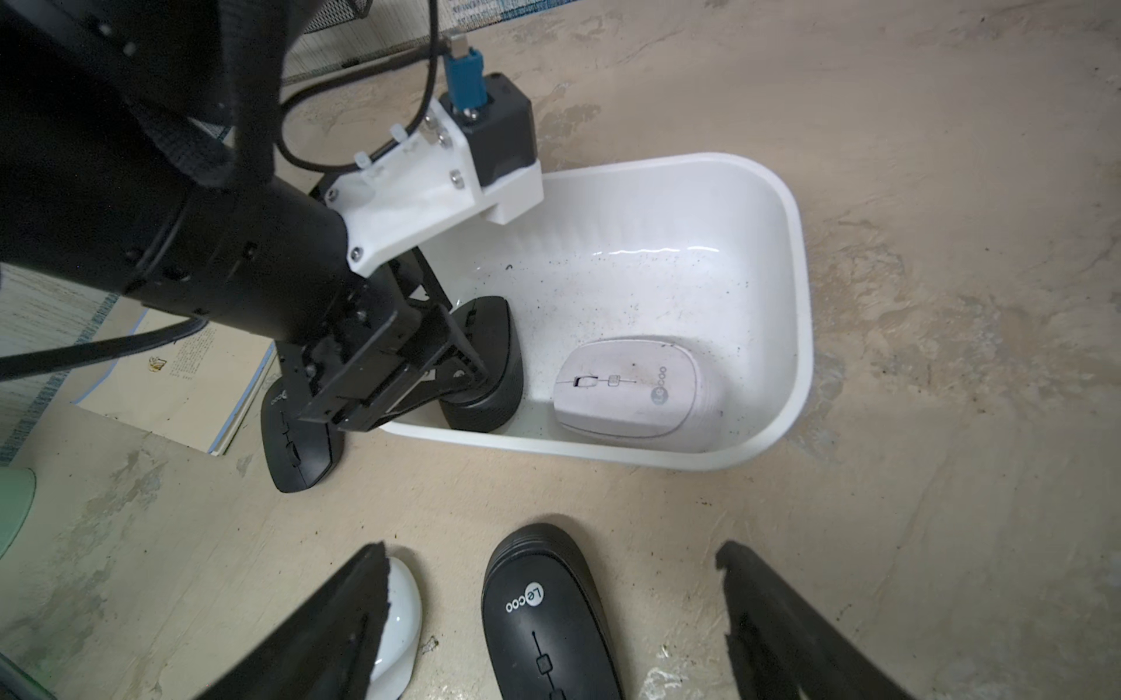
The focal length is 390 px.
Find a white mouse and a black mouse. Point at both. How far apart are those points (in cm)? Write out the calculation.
White mouse: pixel (391, 674), depth: about 22.0 cm
Black mouse: pixel (543, 608), depth: about 19.1 cm
Gap across the image: about 10.1 cm
Depth gap = 22.0 - 19.1 = 2.9 cm
Distance = sqrt(gap across the image^2 + depth gap^2) = sqrt(10.1^2 + 2.9^2) = 10.5 cm
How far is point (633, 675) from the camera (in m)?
0.195
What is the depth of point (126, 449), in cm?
39.4
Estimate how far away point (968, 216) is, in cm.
23.1
